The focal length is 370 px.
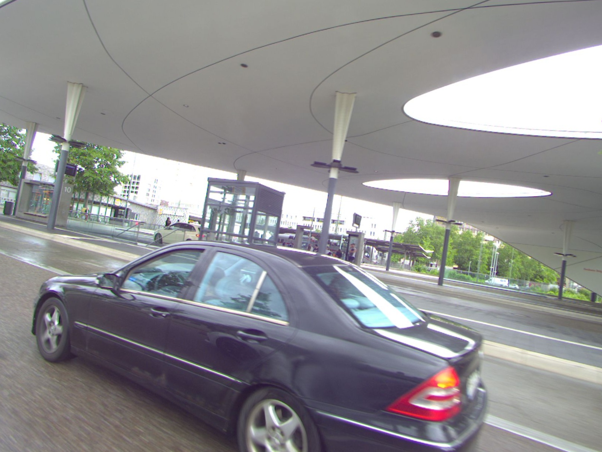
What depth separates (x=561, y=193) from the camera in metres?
24.3

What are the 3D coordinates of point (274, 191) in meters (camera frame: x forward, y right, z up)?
(15.05, -1.07, 1.33)

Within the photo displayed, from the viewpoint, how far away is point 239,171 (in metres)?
33.3

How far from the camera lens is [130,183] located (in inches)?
1845

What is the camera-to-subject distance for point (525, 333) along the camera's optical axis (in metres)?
8.30

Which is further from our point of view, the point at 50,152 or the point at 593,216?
the point at 50,152

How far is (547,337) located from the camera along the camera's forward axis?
8242mm

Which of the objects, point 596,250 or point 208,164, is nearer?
point 208,164

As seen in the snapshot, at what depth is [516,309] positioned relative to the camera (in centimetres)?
1598

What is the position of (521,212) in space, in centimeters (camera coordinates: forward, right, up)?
(3058, 1829, 106)

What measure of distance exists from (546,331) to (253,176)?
28489mm

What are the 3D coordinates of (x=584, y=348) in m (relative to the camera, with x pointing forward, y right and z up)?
(7.42, 5.79, -2.41)

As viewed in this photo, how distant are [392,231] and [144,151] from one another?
76.6ft

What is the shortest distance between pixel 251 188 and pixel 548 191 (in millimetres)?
21198

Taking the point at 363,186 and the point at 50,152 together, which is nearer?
the point at 363,186

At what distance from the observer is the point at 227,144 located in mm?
24878

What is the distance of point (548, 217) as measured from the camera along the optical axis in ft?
101

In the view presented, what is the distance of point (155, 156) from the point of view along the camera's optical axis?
33457 mm

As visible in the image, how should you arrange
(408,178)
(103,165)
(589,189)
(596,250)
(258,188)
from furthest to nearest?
(103,165), (596,250), (408,178), (589,189), (258,188)

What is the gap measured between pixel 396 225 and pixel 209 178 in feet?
78.7

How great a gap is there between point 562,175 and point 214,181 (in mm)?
17969

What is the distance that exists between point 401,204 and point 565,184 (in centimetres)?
1596

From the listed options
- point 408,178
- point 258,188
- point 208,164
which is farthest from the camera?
point 208,164
